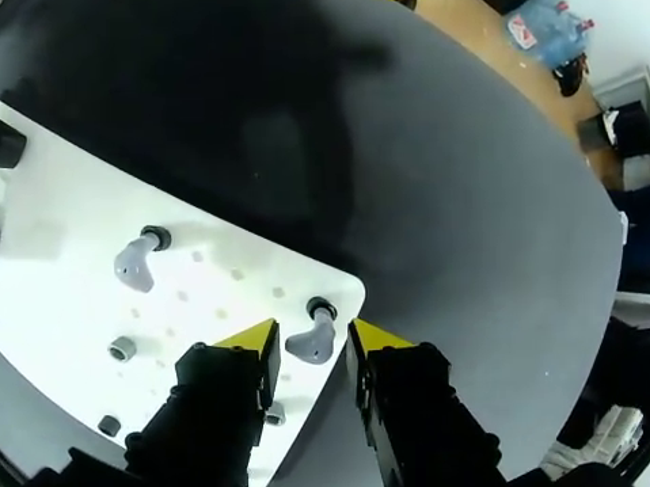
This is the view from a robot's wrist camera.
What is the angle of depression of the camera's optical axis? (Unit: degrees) 77°
